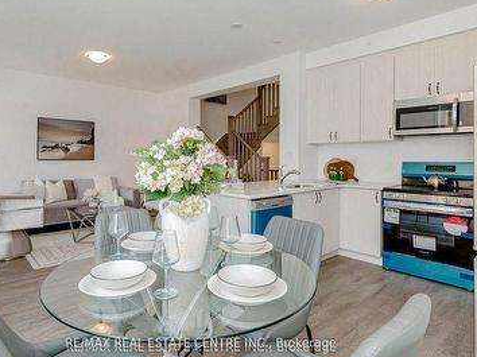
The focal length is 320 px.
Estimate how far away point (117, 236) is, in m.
1.606
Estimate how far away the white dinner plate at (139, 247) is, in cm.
176.1
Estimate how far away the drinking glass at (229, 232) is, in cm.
164.9
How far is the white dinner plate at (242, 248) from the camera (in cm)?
173.5
